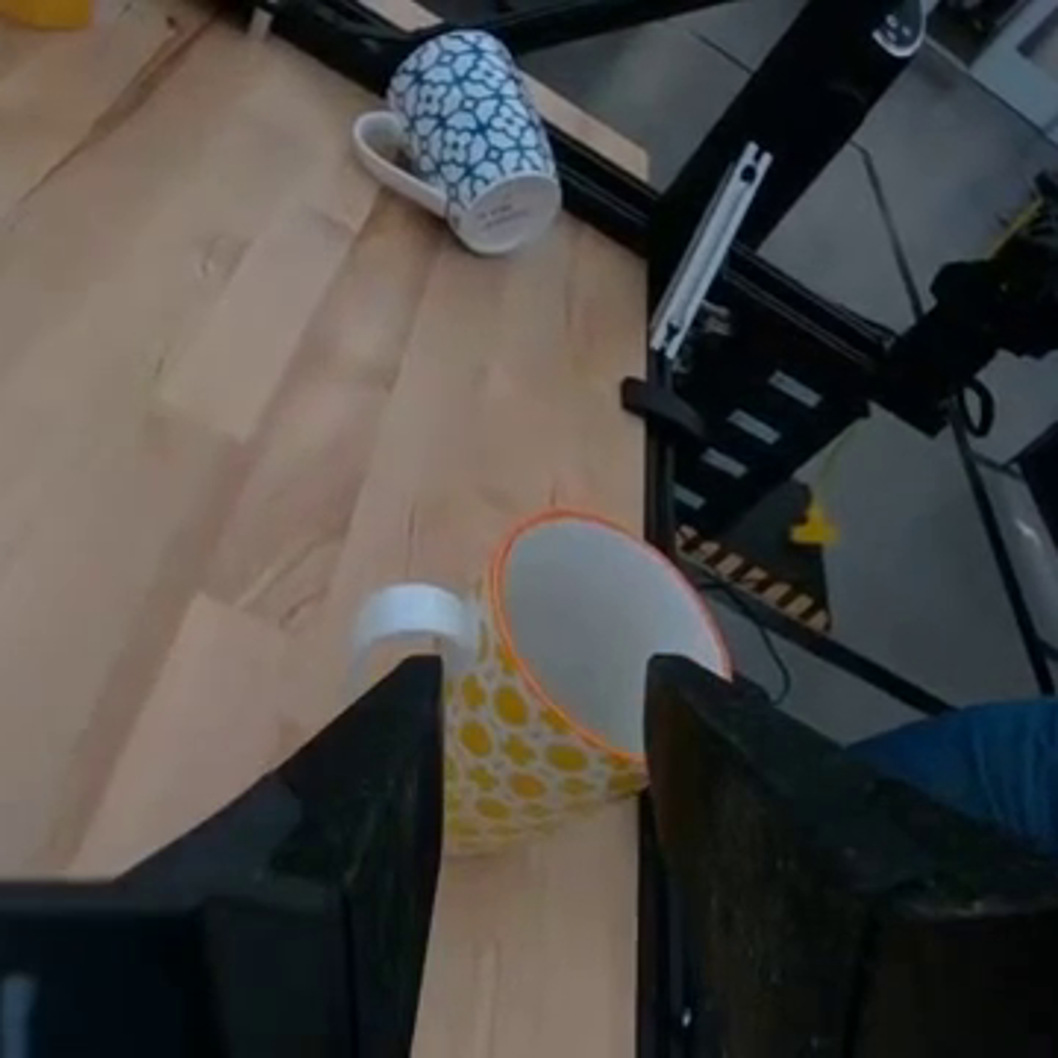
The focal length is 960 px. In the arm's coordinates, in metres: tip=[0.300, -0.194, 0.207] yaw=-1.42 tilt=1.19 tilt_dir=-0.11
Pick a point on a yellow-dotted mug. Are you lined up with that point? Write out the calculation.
Yellow-dotted mug: pixel (586, 603)
Going straight down, the gripper lands: below the image
Offset right in the image ~ 0.102 m
Offset up in the image ~ 0.140 m
Image right, in the arm's axes = (cos(yaw), sin(yaw)) = (cos(-1.42), sin(-1.42)) = (0.150, -0.989)
Image up, in the arm's axes = (-sin(yaw), cos(yaw)) = (0.989, 0.150)
Move = offset right * image right + offset up * image up = 0.102 * (0.150, -0.989) + 0.140 * (0.989, 0.150) = (0.154, -0.080) m
Goal = tip + move = (0.300, -0.194) + (0.154, -0.080) = (0.454, -0.274) m
Distance to move = sqrt(0.154**2 + (-0.080)**2) = 0.174 m
Lined up (within 0.02 m)? 0.174 >= 0.02, so no
